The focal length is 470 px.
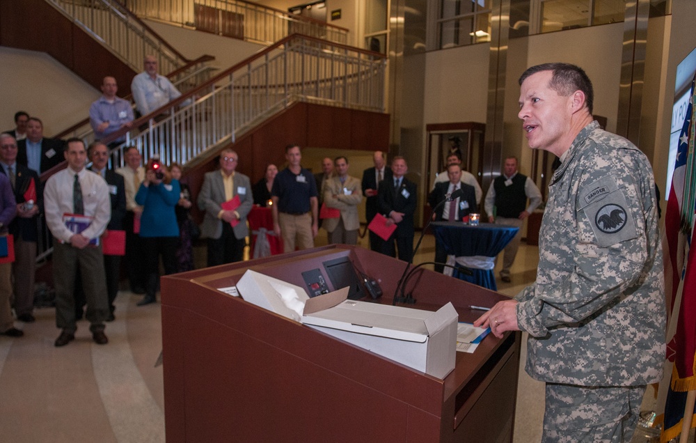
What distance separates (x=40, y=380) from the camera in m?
2.93

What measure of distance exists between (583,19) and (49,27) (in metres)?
7.80

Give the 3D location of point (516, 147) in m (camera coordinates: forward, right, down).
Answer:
(7.34, 2.62, -1.15)

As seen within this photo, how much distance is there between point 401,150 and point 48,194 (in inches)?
242

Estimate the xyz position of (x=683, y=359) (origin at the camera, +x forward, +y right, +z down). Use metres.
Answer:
(1.71, 1.21, 0.50)

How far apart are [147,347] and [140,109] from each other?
3.81 metres

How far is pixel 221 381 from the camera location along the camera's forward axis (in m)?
1.39

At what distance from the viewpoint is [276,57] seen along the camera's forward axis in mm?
6480

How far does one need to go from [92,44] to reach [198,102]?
10.4 ft

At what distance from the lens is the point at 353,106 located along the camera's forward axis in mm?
7805

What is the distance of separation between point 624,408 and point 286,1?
543 inches

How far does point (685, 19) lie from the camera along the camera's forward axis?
11.6ft

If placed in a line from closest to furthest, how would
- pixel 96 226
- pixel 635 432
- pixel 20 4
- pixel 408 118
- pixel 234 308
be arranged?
1. pixel 234 308
2. pixel 635 432
3. pixel 96 226
4. pixel 20 4
5. pixel 408 118

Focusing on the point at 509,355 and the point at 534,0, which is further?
the point at 534,0

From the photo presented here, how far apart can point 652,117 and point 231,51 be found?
8231 mm

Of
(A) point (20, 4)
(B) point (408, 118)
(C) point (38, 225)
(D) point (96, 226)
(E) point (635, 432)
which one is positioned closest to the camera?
(E) point (635, 432)

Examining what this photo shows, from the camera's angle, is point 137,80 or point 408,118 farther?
point 408,118

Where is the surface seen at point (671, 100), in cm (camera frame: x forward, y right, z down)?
(416, 285, -106)

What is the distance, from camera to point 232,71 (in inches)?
231

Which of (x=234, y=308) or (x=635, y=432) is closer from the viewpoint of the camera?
(x=234, y=308)

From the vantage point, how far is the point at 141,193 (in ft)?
14.7

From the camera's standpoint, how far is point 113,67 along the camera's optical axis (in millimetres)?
7648

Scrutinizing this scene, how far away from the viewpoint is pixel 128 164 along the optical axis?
16.1 ft
